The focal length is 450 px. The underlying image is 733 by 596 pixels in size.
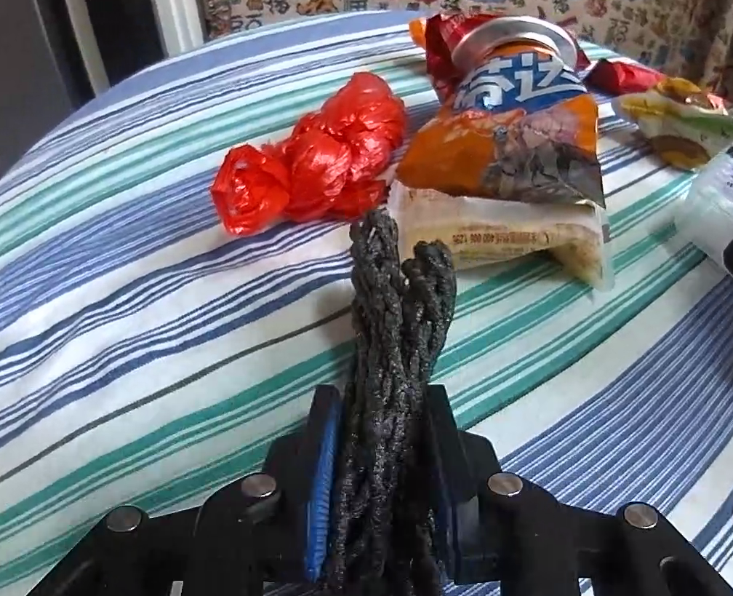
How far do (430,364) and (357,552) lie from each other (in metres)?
0.053

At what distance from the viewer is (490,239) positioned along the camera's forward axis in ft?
0.520

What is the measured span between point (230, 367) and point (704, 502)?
17.8cm

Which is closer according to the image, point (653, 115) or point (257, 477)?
point (257, 477)

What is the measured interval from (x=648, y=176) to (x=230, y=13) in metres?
0.550

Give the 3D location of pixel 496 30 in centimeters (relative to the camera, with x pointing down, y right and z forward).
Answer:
(-12.4, 6.0, 17.6)

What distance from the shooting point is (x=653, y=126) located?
8.67 inches

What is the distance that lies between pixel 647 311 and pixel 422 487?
0.134m

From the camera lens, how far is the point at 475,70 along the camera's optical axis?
187mm

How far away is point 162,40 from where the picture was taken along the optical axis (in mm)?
463

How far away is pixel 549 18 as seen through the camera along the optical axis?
575 mm

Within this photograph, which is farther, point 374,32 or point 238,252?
point 374,32

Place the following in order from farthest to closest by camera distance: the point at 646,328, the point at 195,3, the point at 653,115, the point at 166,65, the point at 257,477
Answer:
the point at 195,3, the point at 166,65, the point at 653,115, the point at 646,328, the point at 257,477

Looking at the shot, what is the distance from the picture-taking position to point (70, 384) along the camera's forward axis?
14.7 centimetres

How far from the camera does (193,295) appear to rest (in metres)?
0.173

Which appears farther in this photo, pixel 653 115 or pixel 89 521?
pixel 653 115

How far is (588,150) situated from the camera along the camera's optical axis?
13.4 cm

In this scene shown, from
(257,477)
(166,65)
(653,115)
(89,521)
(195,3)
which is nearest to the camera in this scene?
(257,477)

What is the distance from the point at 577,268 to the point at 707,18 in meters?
0.886

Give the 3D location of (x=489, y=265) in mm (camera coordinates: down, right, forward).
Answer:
(-13, 51, 181)

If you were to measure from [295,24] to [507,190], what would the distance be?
338mm

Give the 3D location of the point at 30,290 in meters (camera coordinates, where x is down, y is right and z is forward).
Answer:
(-0.002, -0.165, 0.175)

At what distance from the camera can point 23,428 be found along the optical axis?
13.4cm
